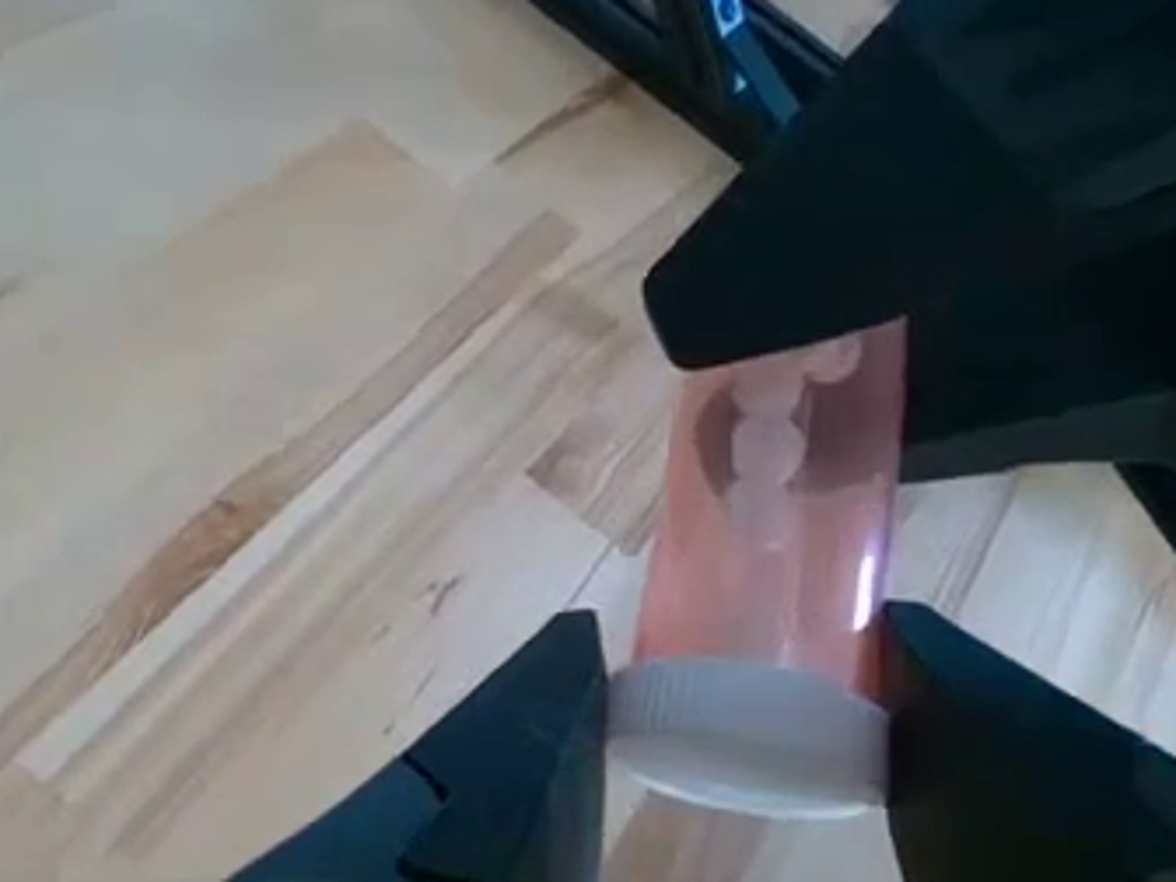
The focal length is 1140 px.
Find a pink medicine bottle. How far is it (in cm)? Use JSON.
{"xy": [747, 719], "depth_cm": 9.0}
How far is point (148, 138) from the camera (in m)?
0.365
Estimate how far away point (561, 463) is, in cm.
36.1
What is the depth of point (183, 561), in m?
0.304
